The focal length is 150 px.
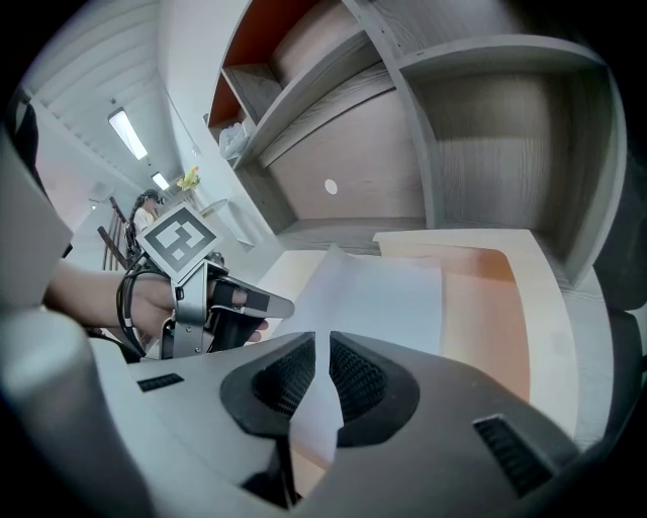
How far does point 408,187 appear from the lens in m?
0.293

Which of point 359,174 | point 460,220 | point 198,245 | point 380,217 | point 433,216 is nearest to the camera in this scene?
point 198,245

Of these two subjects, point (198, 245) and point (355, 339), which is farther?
point (198, 245)

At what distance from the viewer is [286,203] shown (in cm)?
67.5

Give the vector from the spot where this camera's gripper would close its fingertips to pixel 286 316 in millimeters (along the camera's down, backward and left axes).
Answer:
(24, -86, 40)

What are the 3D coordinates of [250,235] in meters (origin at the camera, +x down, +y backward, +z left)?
(-0.281, -1.734, 0.870)

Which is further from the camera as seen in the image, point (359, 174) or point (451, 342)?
point (359, 174)

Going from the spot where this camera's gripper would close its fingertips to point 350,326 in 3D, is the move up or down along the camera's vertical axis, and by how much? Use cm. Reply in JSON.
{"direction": "down", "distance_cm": 4.4}

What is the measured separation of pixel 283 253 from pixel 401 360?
1.434ft

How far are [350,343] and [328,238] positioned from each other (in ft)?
1.214

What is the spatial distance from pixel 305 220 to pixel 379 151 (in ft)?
1.435

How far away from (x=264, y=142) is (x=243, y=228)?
1.602m

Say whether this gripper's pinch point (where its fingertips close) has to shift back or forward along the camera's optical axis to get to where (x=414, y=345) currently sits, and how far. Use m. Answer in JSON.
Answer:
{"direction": "forward", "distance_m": 0.044}

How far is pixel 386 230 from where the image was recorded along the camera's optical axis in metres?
0.345

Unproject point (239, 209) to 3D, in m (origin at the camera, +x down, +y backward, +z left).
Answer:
(-0.477, -1.351, 0.814)

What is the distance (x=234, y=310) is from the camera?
145 mm

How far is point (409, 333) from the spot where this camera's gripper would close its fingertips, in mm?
134

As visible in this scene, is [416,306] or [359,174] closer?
[416,306]

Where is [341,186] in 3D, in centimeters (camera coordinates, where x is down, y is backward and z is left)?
(-21.2, -42.1, -5.7)

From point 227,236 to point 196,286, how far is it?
3.991 feet

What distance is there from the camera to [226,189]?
120.1cm

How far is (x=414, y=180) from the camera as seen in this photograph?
0.273m

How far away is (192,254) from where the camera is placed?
0.369 feet

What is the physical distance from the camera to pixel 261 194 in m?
0.603

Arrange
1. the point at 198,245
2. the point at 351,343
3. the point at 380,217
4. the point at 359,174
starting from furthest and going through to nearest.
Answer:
the point at 380,217 → the point at 359,174 → the point at 198,245 → the point at 351,343

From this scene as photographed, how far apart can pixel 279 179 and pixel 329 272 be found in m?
0.504

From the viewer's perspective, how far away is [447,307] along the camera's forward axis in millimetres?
158
